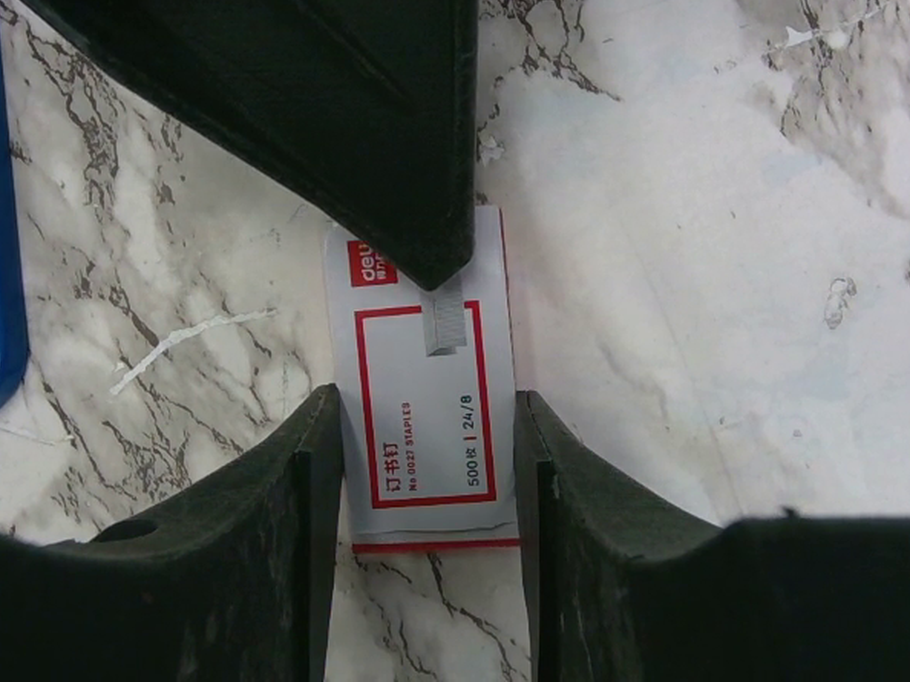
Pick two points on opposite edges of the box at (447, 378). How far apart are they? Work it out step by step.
Real size: about 3.8 cm
Endpoints: (338, 387), (513, 374)
Apparent size = sqrt((513 - 338)^2 + (387 - 374)^2) = 175 px
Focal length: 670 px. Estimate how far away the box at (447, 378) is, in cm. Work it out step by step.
Distance from the camera = focal length * real size / apparent size = 670 * 3.8 / 175 = 14.5 cm
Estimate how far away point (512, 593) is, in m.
0.155
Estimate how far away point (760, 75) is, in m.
0.152
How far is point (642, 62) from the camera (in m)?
0.152
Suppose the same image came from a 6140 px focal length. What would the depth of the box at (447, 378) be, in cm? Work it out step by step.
Distance from the camera = focal length * real size / apparent size = 6140 * 3.8 / 175 = 133.3 cm
